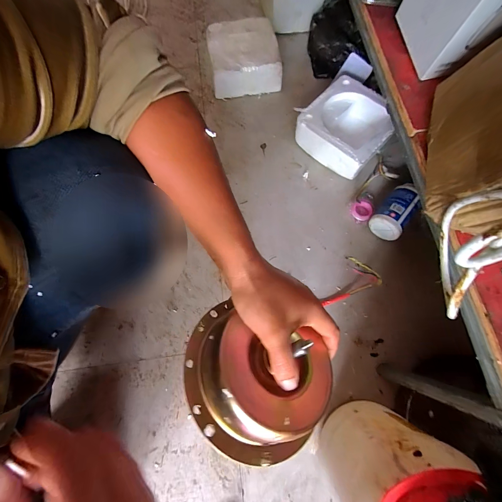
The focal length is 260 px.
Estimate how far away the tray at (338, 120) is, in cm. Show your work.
Edges: (379, 94), (315, 160)
Actual span ~ 23.3 cm
Apparent span = sqrt((379 - 315)**2 + (160 - 94)**2) = 92 px
Distance from the camera = focal length * actual span / apparent span = 260 * 23.3 / 92 = 65.8 cm
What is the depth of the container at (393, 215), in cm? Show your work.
Edges: (414, 188), (376, 236)
Actual span ~ 14.3 cm
Apparent span = sqrt((414 - 376)**2 + (236 - 188)**2) = 61 px
Distance from the camera = focal length * actual span / apparent span = 260 * 14.3 / 61 = 61.0 cm
